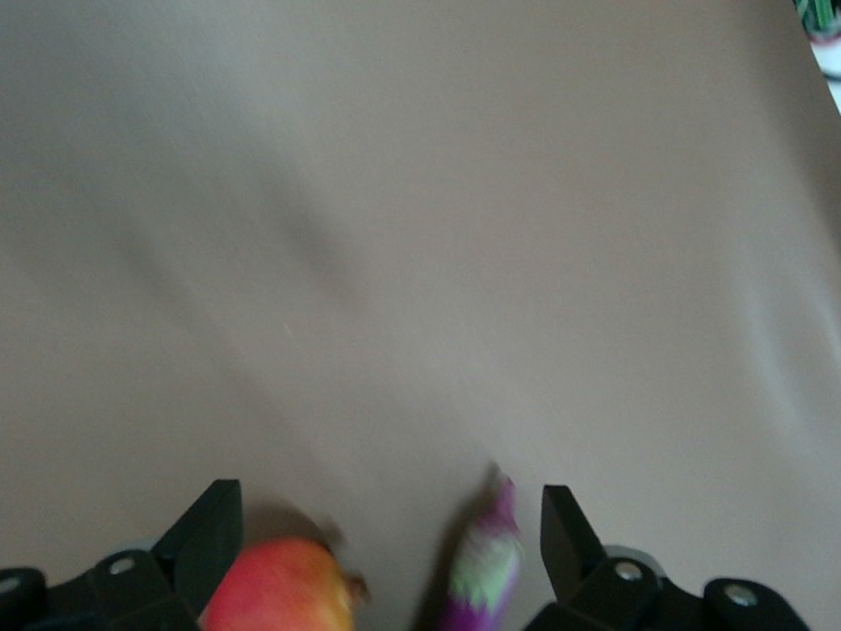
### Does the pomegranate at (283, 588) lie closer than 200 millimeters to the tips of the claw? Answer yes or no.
Yes

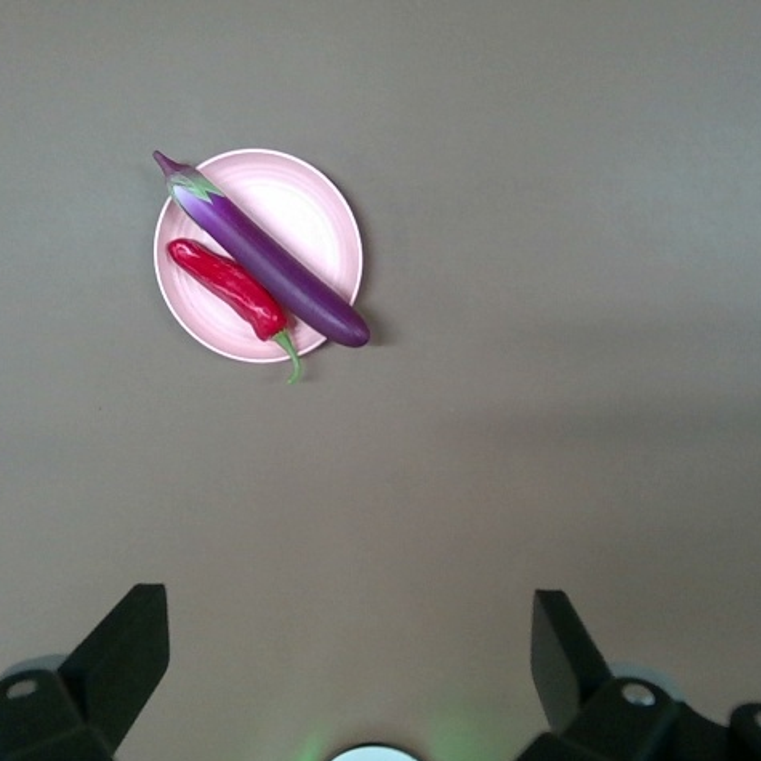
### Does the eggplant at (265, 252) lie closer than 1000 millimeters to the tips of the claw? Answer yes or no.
Yes

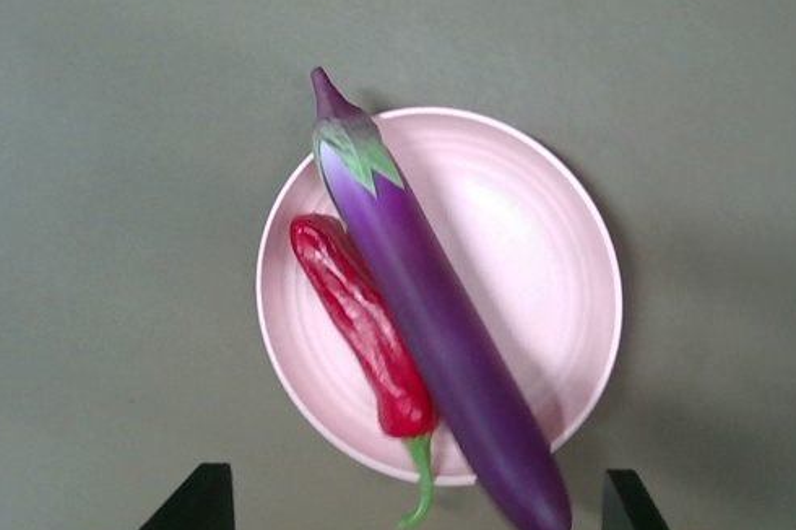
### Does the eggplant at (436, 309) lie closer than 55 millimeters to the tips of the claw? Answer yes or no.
No

